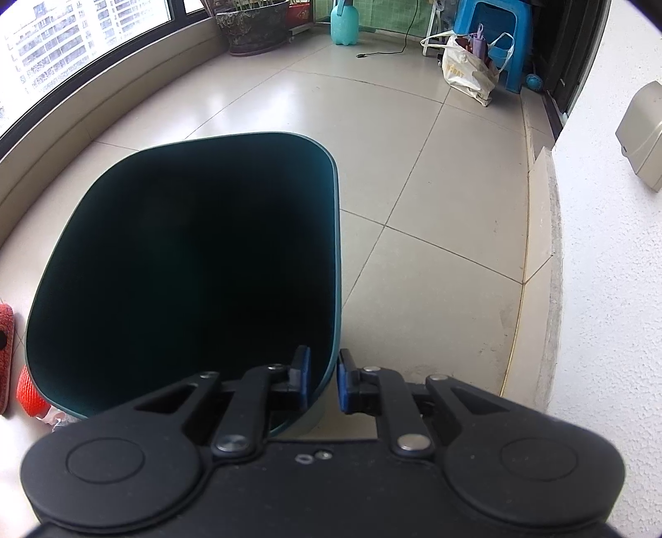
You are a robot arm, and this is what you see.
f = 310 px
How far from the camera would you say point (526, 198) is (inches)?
22.9
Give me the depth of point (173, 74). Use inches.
37.4
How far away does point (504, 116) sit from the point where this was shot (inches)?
30.6
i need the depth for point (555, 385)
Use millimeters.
274
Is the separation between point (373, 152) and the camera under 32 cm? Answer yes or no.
no
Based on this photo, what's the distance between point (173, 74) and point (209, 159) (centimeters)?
120.7
